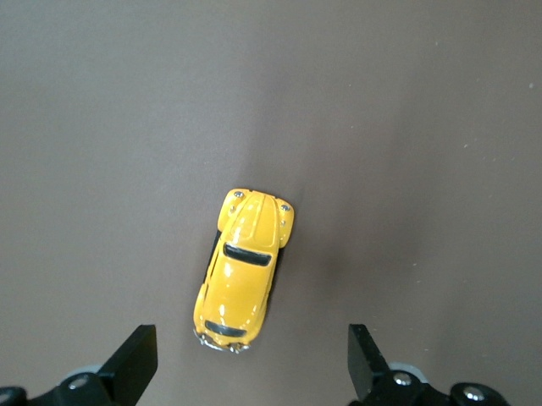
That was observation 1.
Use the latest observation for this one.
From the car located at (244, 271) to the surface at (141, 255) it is 8.0 centimeters.
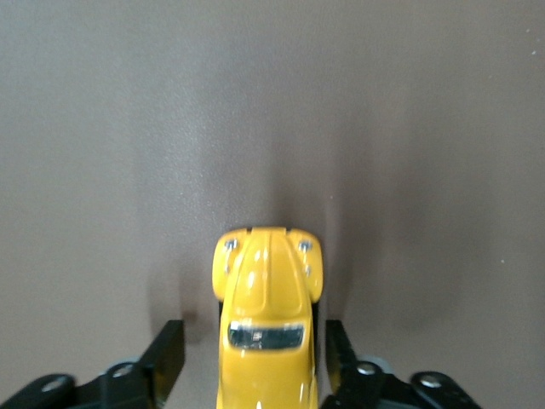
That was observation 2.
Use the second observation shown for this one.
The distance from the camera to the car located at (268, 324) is 12.3 centimeters.
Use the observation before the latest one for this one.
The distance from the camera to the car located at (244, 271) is 19.7 centimeters.
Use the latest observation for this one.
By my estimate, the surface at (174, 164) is 14.8 centimeters from the camera.
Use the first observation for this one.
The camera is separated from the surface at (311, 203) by 22.8 centimeters.
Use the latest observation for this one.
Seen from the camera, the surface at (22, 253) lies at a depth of 15.3 centimeters.
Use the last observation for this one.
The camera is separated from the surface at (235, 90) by 14.4 centimeters.
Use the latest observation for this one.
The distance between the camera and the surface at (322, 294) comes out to 15.5 centimeters.
